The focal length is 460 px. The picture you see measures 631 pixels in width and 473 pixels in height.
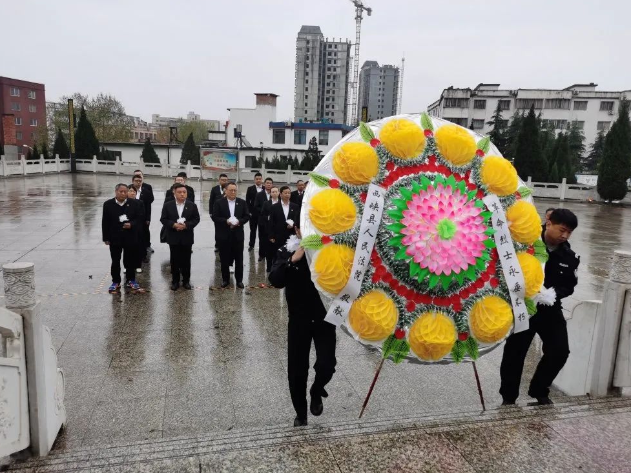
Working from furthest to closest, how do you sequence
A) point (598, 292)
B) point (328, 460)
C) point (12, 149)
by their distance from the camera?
point (12, 149), point (598, 292), point (328, 460)

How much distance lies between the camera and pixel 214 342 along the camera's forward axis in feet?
16.6

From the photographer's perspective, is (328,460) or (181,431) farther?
(181,431)

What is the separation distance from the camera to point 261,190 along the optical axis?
950 cm

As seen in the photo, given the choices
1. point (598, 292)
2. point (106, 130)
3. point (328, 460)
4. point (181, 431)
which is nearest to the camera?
point (328, 460)

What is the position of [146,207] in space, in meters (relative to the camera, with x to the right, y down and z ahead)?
(-3.29, -0.57, 9.00)

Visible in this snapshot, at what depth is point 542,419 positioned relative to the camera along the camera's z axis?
3.29 m

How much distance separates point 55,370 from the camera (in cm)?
306

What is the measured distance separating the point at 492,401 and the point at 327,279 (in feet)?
7.51

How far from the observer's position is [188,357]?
15.3 feet

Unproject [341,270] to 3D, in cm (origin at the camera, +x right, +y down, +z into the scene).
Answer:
(16, 20, 269)

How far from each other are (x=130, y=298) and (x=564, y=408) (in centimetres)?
542

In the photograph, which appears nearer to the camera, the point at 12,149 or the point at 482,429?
the point at 482,429

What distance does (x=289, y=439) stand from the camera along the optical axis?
115 inches

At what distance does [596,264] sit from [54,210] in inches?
603

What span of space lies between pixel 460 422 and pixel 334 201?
5.90 ft

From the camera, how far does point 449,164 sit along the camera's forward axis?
119 inches

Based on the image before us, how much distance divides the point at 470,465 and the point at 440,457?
0.57 ft

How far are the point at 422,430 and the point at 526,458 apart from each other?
63 centimetres

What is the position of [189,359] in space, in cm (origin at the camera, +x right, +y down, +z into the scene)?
(-126, 123, 461)

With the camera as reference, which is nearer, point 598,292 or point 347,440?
point 347,440

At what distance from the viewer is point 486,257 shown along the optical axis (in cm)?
289

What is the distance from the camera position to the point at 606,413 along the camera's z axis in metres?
3.44
